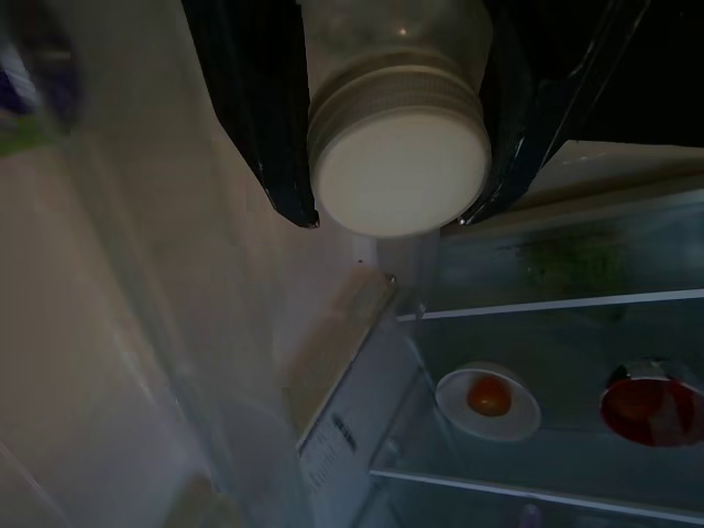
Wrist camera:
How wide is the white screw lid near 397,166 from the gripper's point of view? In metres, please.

0.03 metres

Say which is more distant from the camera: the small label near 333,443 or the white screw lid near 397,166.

the small label

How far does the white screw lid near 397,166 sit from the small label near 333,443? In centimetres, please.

43 centimetres

